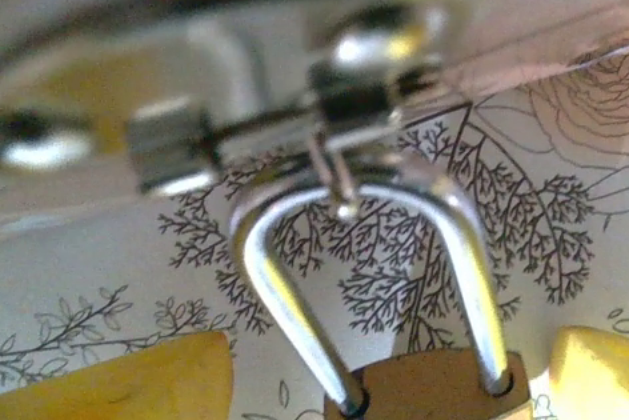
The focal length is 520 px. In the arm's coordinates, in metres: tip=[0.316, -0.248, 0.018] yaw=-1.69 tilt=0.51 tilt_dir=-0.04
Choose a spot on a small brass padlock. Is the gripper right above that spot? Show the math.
Small brass padlock: pixel (445, 414)
Spot straight below the gripper: (393, 354)
Error right in the picture ≈ 0.009 m
Error up in the picture ≈ -0.005 m
Picture right, in the arm's axes = (cos(yaw), sin(yaw)) = (cos(-1.69), sin(-1.69)) = (-0.119, -0.993)
Picture up, in the arm's axes = (-sin(yaw), cos(yaw)) = (0.993, -0.119)
Move = error right · picture right + error up · picture up = 0.009 · (-0.119, -0.993) + (-0.005) · (0.993, -0.119) = (-0.006, -0.008) m
New position = tip + move = (0.316, -0.248) + (-0.006, -0.008) = (0.310, -0.256) m
Distance to move = √((-0.006)² + (-0.008)²) = 0.010 m
Lined up (within 0.02 m)? 0.010 < 0.02, so yes
